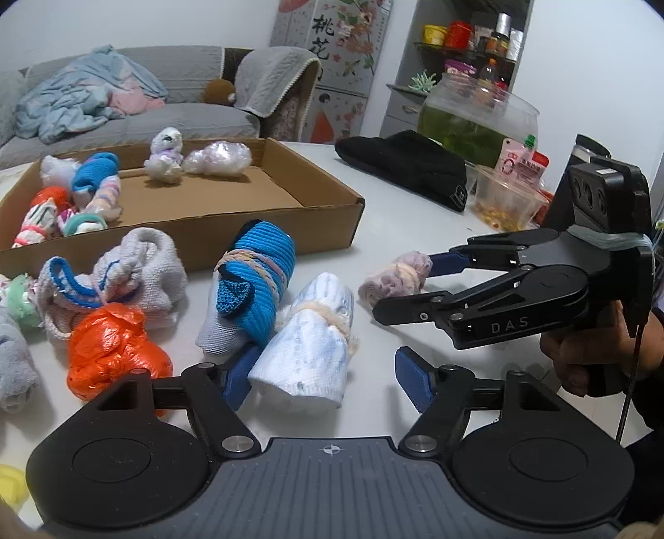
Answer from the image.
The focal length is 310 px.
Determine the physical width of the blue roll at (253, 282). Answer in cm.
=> Around 4 cm, I'd say.
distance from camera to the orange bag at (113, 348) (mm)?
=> The camera is 105 mm from the orange bag at (113, 348).
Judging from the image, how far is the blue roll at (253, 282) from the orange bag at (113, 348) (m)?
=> Straight line: 0.07 m.
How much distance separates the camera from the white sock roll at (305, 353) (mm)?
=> About 130 mm from the camera.
